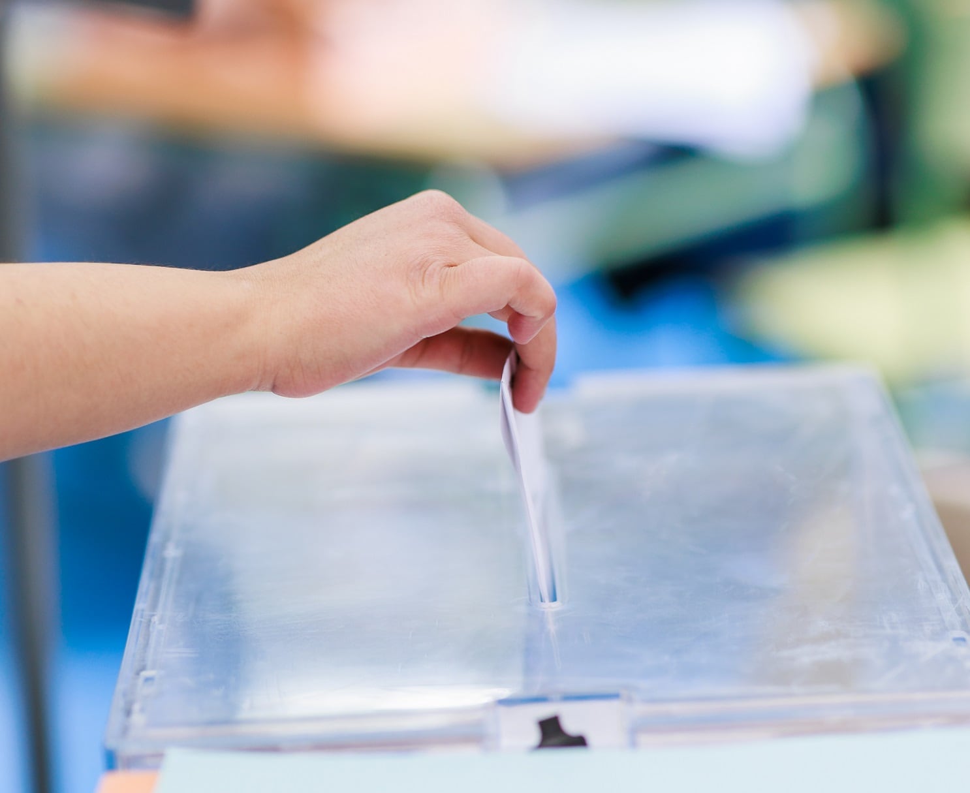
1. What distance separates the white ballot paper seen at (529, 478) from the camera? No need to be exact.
Approx. 29 inches
